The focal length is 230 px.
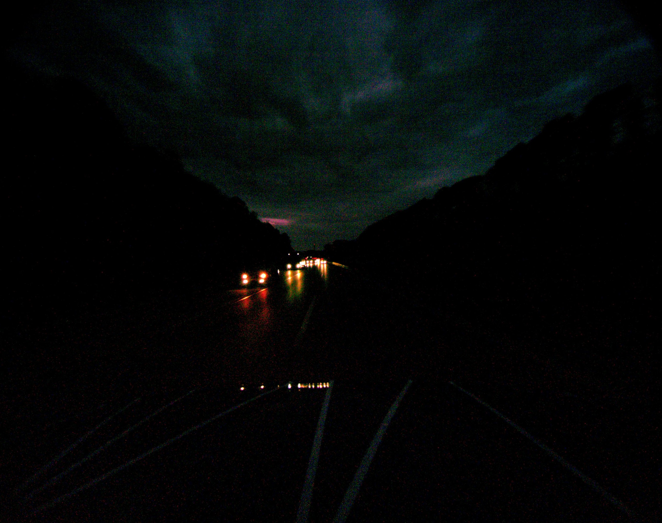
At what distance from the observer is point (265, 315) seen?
7.52 metres

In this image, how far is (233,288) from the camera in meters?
15.6

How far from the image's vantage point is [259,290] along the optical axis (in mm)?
14116

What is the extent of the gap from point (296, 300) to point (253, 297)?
8.99ft

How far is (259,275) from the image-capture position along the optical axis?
15997 mm

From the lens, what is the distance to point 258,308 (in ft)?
28.7

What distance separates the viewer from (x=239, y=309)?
869cm

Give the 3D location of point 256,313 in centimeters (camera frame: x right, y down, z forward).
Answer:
(-254, 166, 774)

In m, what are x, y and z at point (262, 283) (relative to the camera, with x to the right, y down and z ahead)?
(-4.74, 1.34, 15.87)

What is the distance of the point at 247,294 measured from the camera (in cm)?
1272

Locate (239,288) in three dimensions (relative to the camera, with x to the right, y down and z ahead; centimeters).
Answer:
(-635, 167, 1590)

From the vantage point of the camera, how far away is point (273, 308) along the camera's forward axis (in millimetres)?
8515

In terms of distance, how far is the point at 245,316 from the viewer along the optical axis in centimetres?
743

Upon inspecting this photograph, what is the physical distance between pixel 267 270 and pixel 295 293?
630 cm
